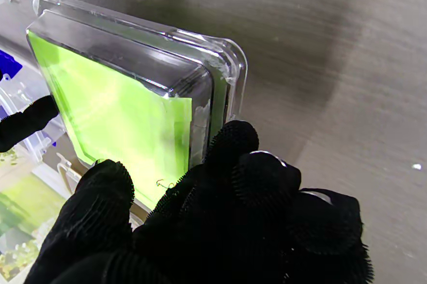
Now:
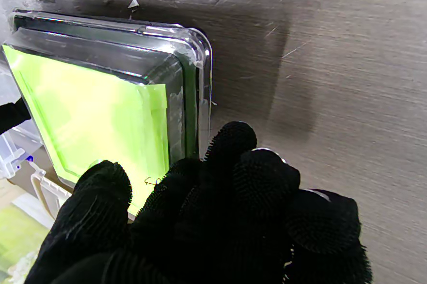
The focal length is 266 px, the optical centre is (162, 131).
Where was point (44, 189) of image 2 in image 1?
[69, 177]
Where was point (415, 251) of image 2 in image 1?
hidden
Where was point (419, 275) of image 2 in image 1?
hidden
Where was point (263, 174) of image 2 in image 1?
on the gripper
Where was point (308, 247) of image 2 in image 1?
on the gripper
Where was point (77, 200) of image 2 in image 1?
on the gripper
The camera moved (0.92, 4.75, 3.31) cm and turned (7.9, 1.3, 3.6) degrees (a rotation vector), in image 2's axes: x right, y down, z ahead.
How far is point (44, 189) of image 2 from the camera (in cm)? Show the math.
Same point in image 1: (69, 177)
Lens distortion: small
Corrected for the turn = (69, 177) rotated by (-7.9, -1.3, -3.6) degrees = (63, 223)
Parallax in y = 223 − 189 = 34 px
Pixels from centre = 223 − 131 = 92 px
Depth = (focal length × move down − pixels from centre × move ahead) ÷ parallax = (266 × 4.75 − 92 × 3.31) ÷ 34 = (1263.5 − 304.52) ÷ 34 = 958.98 ÷ 34 = 28.2 cm
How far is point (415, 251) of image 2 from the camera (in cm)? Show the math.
Same point in image 1: hidden, so can't triangulate
Depth ≈ 15.6 cm
